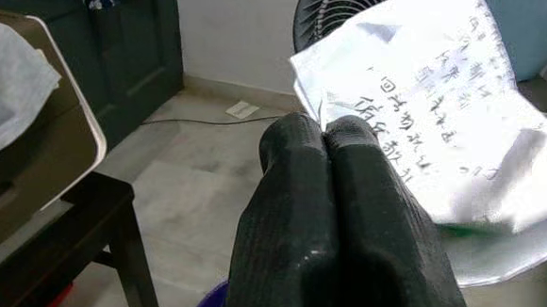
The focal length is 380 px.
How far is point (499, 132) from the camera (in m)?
0.120
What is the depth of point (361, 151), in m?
0.074
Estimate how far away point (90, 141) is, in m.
0.488
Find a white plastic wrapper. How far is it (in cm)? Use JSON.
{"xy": [432, 127], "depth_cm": 12.3}
